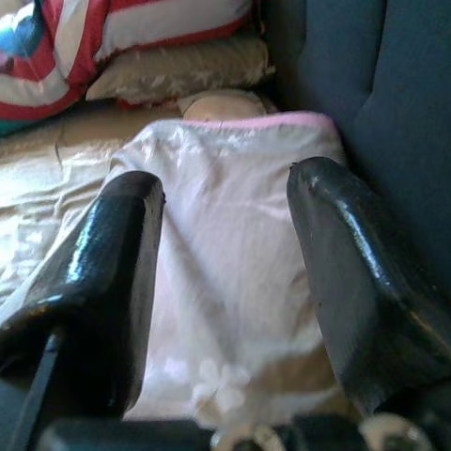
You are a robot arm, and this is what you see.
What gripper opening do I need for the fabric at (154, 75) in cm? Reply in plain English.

My estimate is 10.5 centimeters.

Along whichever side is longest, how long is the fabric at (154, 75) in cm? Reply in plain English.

Roughly 40.4 centimeters at its longest.

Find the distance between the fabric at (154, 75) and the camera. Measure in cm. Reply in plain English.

Depth: 82.9 centimeters.

